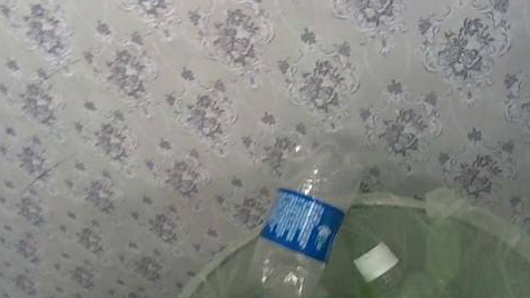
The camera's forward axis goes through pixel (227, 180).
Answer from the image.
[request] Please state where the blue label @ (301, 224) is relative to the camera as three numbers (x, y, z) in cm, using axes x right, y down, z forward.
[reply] (5.3, 3.1, 31.5)
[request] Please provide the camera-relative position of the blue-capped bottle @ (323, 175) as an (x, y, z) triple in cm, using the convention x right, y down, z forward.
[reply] (7.1, -0.4, 32.2)
